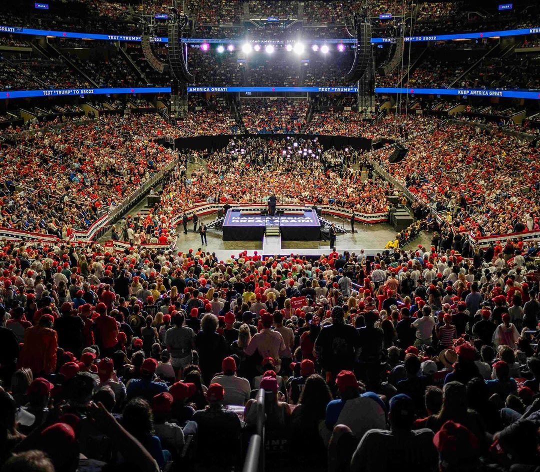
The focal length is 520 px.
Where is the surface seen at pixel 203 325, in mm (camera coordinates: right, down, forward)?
(-906, 1214, 7082)

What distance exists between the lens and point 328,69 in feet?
184

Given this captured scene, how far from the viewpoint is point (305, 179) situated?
3531cm

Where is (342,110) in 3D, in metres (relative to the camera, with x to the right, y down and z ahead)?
(7.33, -12.68, 52.94)

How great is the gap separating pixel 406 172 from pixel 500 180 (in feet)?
26.4

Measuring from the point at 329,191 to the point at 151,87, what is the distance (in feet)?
83.7

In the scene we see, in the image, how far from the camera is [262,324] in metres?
7.09

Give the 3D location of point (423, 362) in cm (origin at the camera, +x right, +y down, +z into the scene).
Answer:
(197, 163, 671)

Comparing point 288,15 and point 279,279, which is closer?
point 279,279

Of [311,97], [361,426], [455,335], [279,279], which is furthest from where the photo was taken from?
[311,97]

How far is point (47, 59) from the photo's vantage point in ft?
147

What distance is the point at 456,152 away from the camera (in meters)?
36.1

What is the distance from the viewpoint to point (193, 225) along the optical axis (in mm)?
31141

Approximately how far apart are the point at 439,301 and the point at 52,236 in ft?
56.1

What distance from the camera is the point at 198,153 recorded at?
45625 mm

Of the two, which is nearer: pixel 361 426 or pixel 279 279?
pixel 361 426

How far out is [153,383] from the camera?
5367 mm

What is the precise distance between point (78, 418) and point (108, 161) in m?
32.3

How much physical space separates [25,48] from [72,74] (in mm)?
4118

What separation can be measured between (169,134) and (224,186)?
1398cm

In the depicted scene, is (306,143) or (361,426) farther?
(306,143)

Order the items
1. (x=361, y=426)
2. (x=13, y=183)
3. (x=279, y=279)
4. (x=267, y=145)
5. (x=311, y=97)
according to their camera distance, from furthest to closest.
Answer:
(x=311, y=97) > (x=267, y=145) > (x=13, y=183) > (x=279, y=279) > (x=361, y=426)

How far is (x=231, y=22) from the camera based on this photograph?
5500 cm
